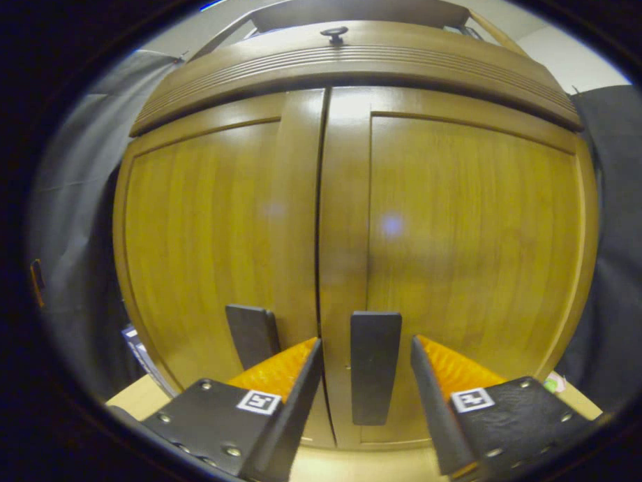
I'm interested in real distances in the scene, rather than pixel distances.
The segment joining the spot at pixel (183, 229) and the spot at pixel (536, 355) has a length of 37.2 centimetres.
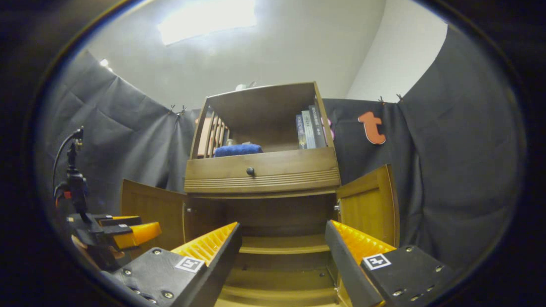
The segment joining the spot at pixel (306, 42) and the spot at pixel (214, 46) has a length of 135.1 centimetres.
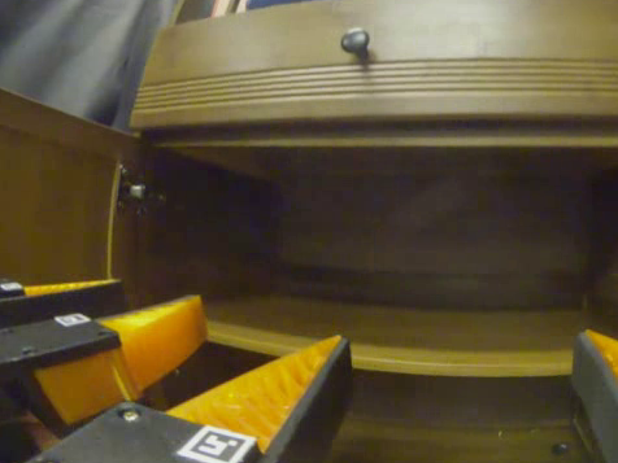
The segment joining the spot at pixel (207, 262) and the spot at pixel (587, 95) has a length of 53.9 centimetres.
